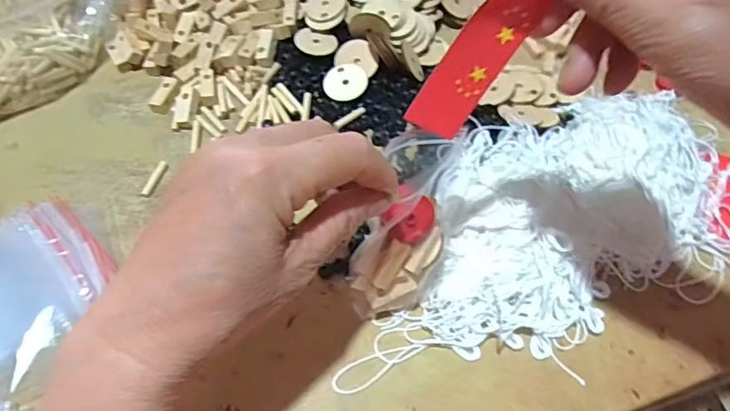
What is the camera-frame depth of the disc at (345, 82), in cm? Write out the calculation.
Opposite edges: (322, 82), (368, 82)
Real size across the view: about 3.8 cm
Size in the image = 368 - 322 = 46 px
Focal length: about 540 px
Depth = focal length * real size / size in the image = 540 * 3.8 / 46 = 44.6 cm
